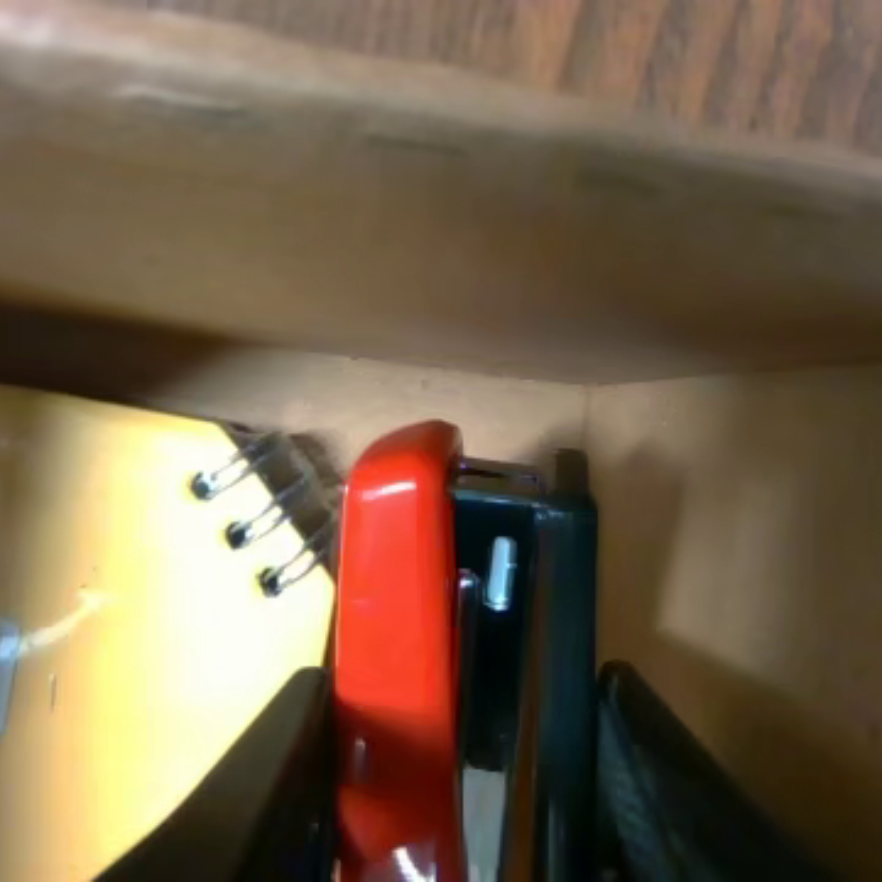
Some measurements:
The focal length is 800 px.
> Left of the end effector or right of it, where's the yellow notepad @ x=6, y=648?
Left
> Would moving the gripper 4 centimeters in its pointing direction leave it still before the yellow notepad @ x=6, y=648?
No
